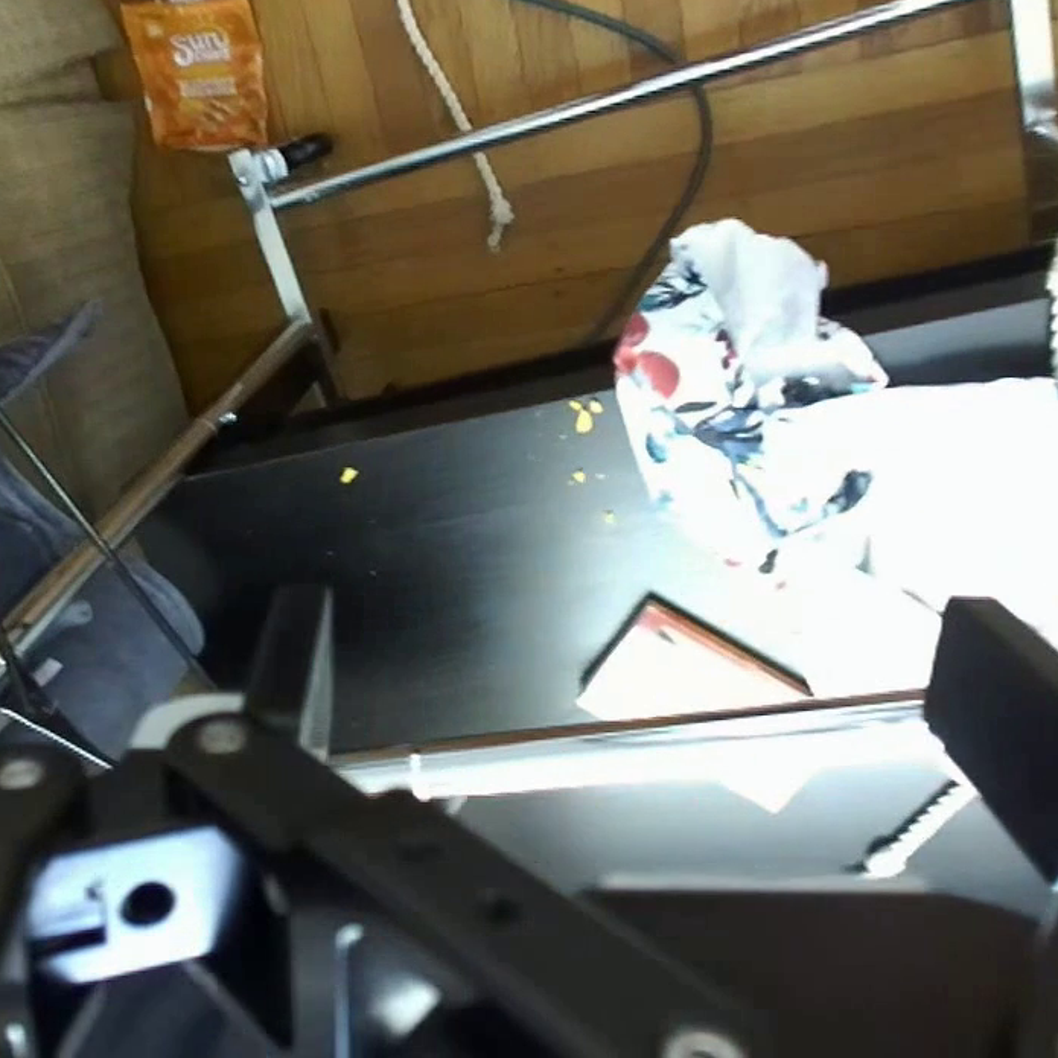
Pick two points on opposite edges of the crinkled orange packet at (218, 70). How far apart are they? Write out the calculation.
Real span: about 14.3 cm
Endpoints: (137, 81), (264, 65)
Apparent span = sqrt((264 - 137)^2 + (81 - 65)^2) = 128 px
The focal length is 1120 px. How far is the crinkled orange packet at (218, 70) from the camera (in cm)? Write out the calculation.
Depth = focal length * real span / apparent span = 1120 * 14.3 / 128 = 125.1 cm
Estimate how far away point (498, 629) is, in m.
0.896
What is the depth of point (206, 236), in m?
1.275
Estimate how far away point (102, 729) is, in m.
0.792
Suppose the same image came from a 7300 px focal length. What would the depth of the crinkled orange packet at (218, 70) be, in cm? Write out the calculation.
Depth = focal length * real span / apparent span = 7300 * 14.3 / 128 = 815.5 cm
